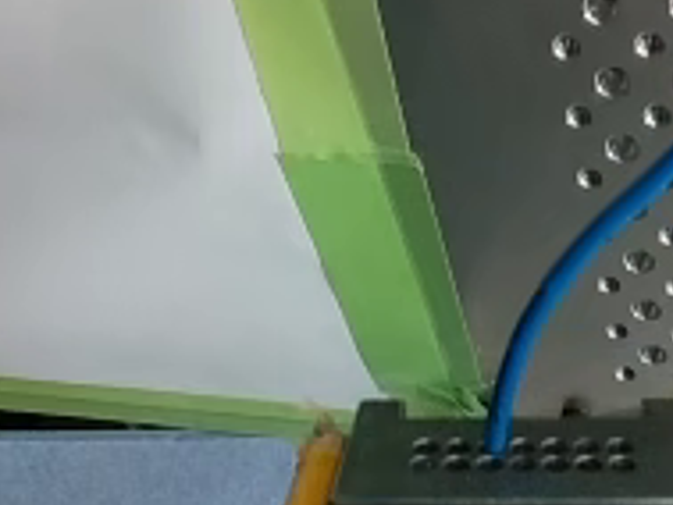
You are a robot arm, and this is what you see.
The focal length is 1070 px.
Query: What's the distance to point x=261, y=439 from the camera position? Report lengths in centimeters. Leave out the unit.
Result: 46
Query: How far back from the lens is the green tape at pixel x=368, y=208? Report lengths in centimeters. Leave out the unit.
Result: 33
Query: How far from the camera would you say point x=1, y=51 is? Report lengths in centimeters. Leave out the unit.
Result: 34
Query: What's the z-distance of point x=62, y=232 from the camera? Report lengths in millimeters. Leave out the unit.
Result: 395
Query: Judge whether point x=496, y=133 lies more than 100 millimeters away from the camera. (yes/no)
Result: Yes
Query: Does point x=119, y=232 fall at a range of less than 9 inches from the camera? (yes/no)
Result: No
